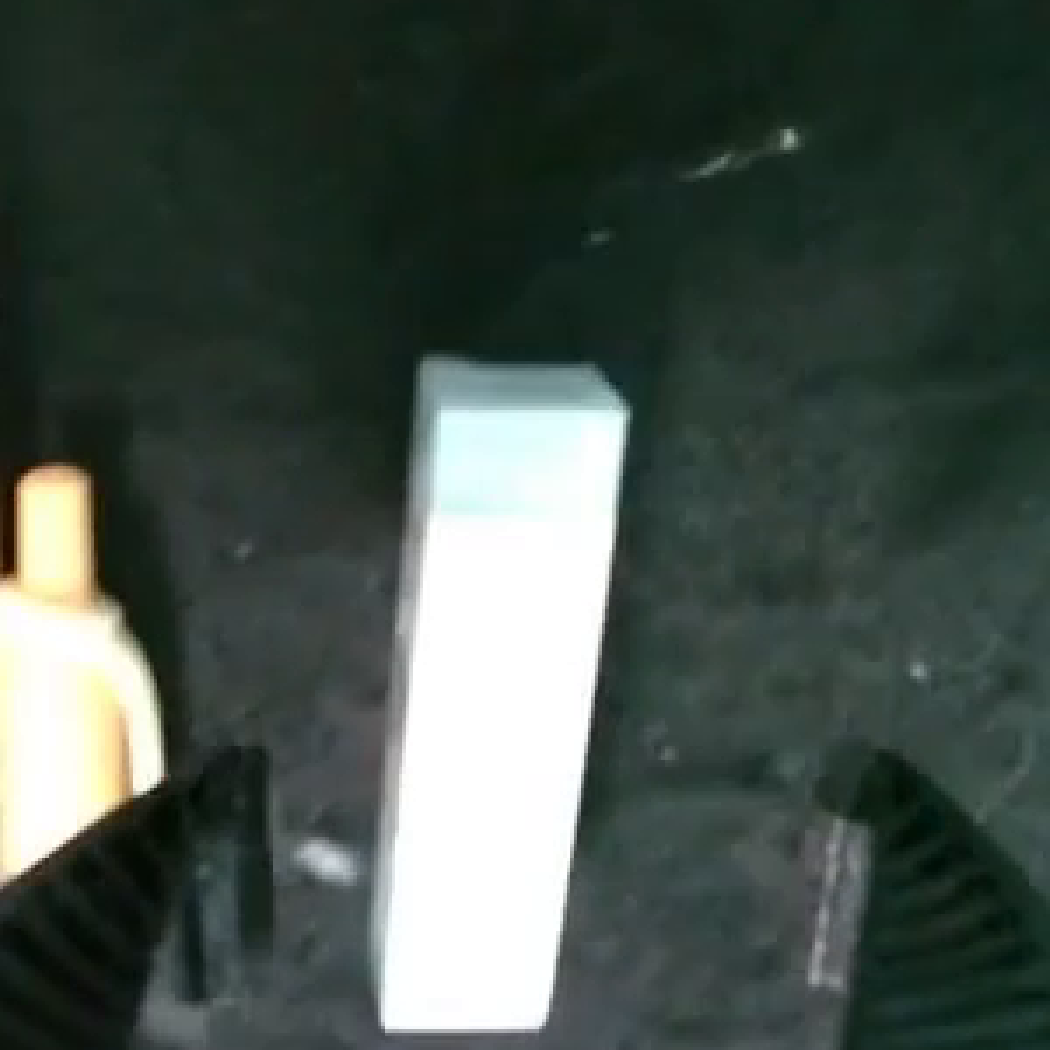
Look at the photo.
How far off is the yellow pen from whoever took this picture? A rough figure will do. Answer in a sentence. The image puts the yellow pen at a depth of 15cm.
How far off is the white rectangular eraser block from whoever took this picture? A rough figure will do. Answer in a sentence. The image puts the white rectangular eraser block at a depth of 15cm.
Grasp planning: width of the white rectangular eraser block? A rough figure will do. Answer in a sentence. The real width of the white rectangular eraser block is roughly 2cm.
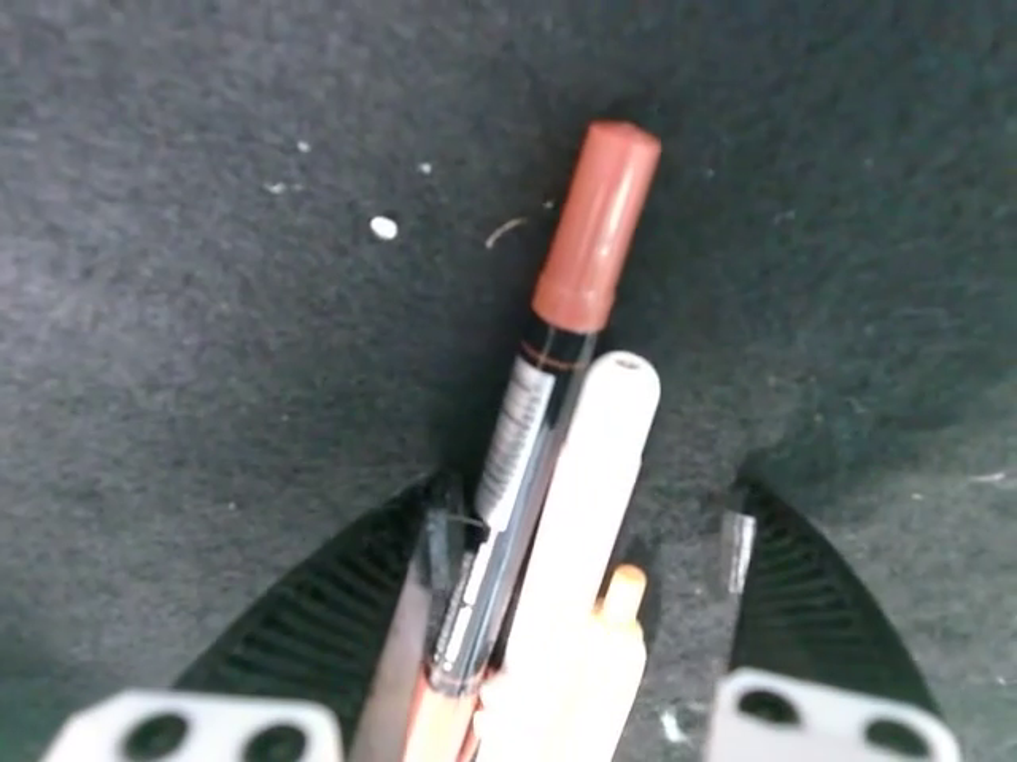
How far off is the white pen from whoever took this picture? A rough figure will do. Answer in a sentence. The image puts the white pen at a depth of 12cm.
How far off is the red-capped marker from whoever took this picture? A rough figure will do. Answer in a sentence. The image puts the red-capped marker at a depth of 10cm.
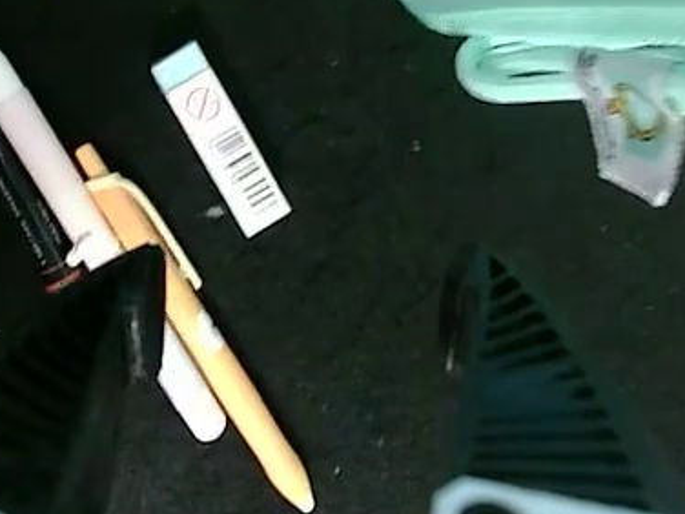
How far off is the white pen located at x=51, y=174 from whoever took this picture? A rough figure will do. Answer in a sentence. The image puts the white pen located at x=51, y=174 at a depth of 25cm.
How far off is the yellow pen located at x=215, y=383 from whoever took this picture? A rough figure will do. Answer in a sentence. The image puts the yellow pen located at x=215, y=383 at a depth of 27cm.
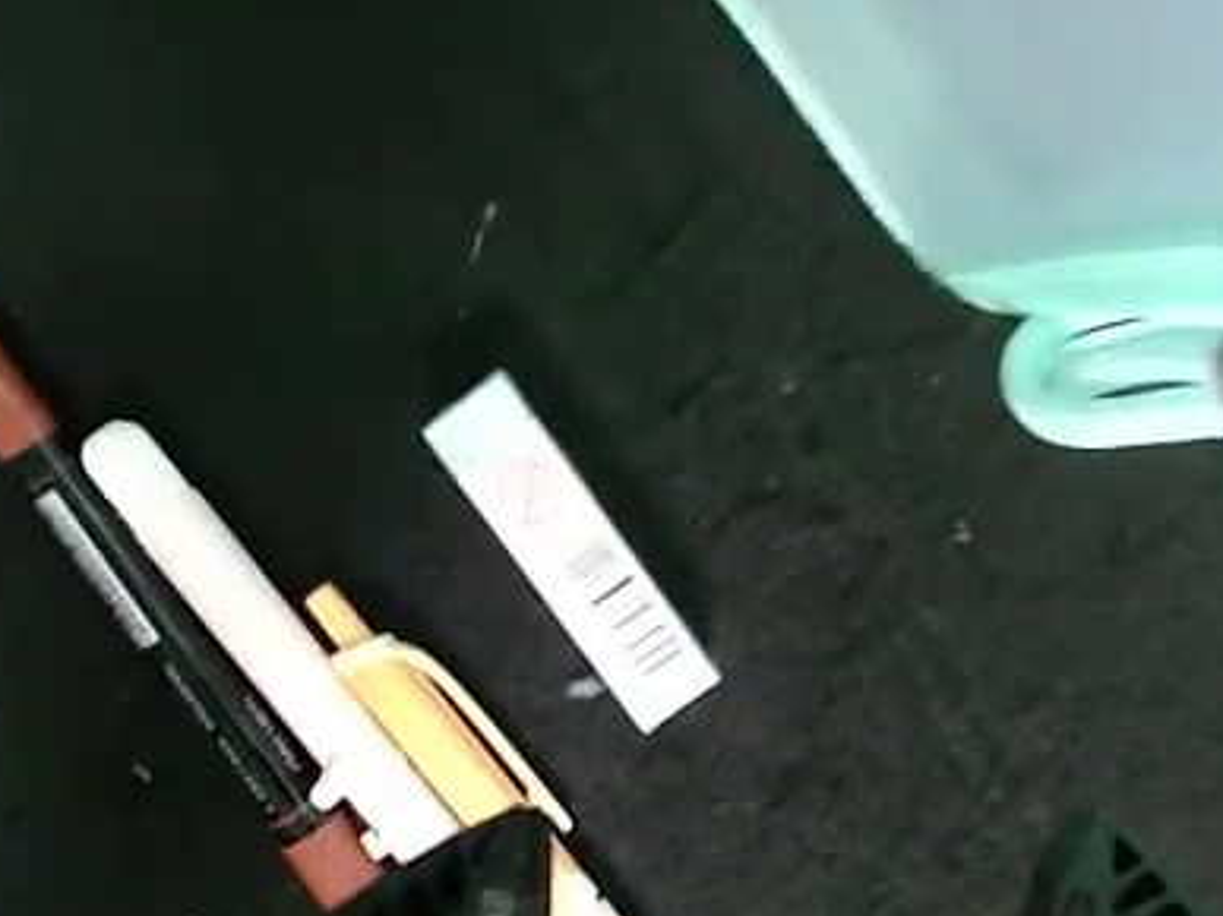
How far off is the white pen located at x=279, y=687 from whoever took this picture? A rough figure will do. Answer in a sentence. The image puts the white pen located at x=279, y=687 at a depth of 24cm.
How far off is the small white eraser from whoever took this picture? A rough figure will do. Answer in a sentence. The image puts the small white eraser at a depth of 24cm.
